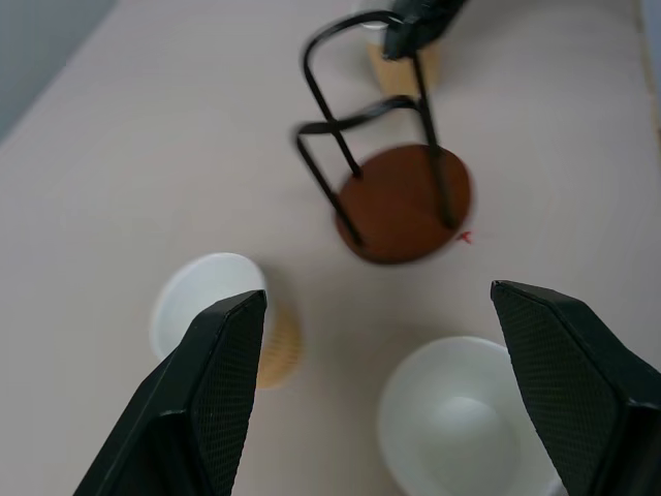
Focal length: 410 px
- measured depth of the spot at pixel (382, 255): 291 mm
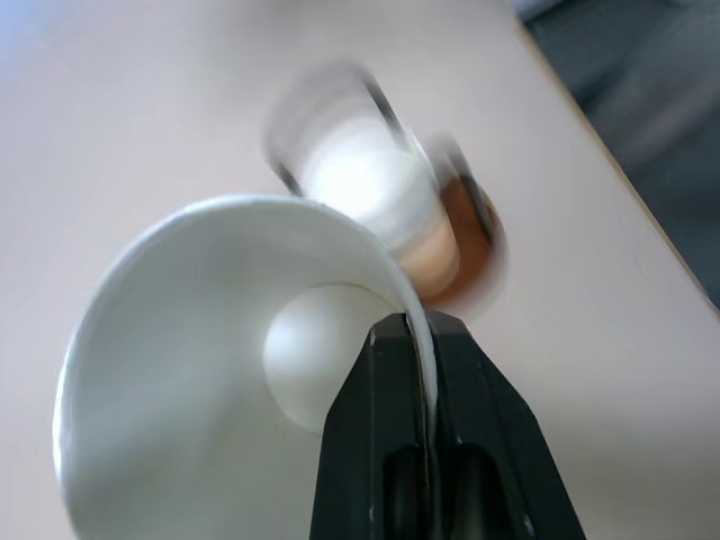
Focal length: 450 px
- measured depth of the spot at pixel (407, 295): 80 mm
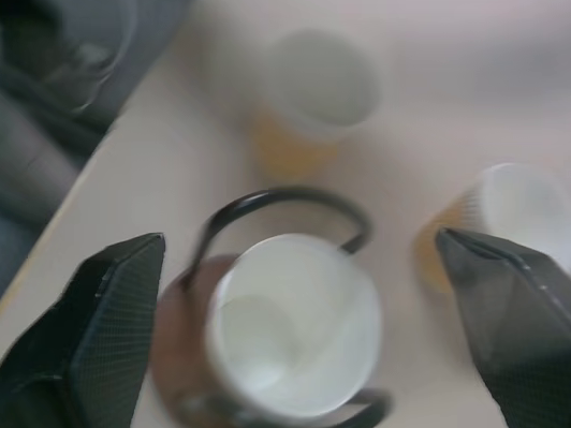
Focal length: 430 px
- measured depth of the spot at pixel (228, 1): 367 mm
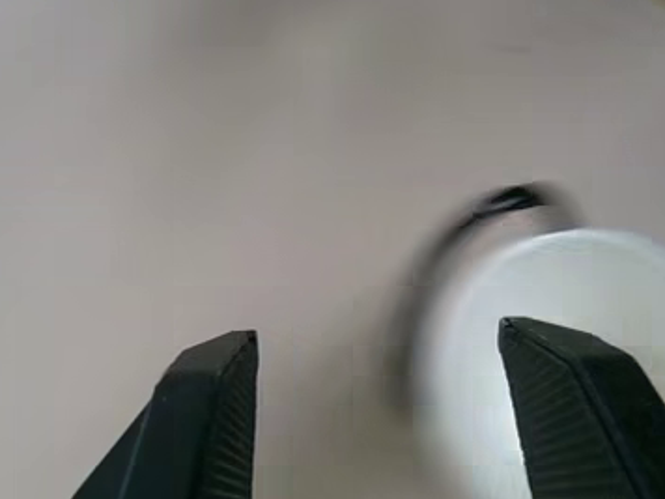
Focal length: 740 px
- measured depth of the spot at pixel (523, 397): 98 mm
